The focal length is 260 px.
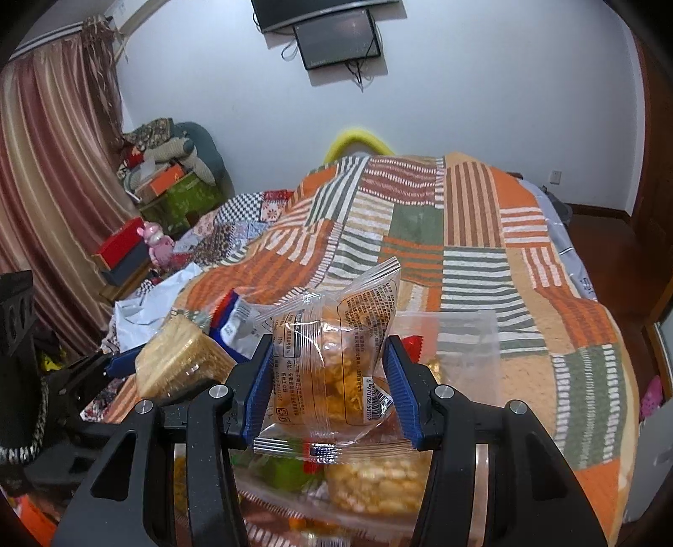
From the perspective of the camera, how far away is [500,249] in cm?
40.5

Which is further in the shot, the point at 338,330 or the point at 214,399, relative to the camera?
the point at 338,330

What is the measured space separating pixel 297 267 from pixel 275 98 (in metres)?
1.29

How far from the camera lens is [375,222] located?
49.7 cm

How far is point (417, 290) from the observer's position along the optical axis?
37.9 centimetres

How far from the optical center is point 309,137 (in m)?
1.36

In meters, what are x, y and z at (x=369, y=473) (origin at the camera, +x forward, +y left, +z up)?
(0.114, -0.023, -0.108)

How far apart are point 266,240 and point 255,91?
4.028ft

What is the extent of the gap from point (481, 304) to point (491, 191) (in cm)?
30.9

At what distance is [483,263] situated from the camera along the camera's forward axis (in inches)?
15.71

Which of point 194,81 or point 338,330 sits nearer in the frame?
point 338,330

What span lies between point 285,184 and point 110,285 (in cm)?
120.3

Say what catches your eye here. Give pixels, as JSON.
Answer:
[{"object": "crinkly clear pastry packet", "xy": [332, 362]}]

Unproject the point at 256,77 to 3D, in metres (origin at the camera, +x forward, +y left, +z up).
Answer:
(1.117, 0.415, 1.161)

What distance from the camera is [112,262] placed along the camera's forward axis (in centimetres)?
81.0

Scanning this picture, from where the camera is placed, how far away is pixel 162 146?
131.0 cm

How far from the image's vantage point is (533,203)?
40.7 cm

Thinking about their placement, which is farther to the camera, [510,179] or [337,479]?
[510,179]
